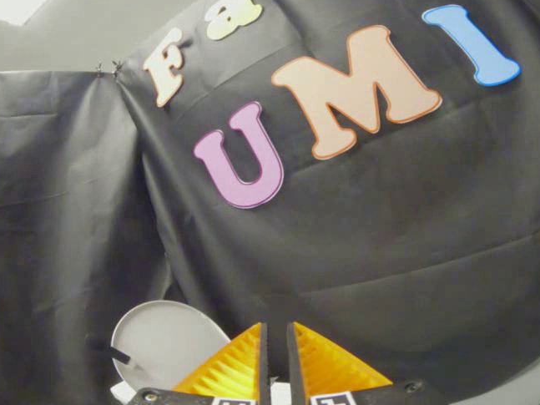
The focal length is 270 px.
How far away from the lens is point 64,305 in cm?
60.4

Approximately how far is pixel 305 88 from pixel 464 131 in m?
0.431

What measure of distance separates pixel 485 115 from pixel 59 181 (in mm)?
1357

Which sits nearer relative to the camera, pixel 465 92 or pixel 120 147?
pixel 465 92

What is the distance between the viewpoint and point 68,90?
97.2 centimetres

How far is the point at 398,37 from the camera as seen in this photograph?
0.511 metres

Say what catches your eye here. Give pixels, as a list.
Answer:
- white toilet lid (158, 344)

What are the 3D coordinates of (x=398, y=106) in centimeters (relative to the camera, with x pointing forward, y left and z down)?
(54.4, -30.1, -26.0)

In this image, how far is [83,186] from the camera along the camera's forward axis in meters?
0.869

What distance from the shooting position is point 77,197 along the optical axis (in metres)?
0.828

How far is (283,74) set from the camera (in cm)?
70.1

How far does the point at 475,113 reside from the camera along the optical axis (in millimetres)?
433

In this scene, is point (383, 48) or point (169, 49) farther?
point (169, 49)

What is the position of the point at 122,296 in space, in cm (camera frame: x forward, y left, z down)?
(77.1, 51.2, 37.1)

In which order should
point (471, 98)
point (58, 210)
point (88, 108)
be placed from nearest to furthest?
point (471, 98) < point (58, 210) < point (88, 108)

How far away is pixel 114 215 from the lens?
2.981 feet

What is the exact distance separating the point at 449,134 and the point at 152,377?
85.9 cm

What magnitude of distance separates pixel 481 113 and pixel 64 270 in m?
1.278
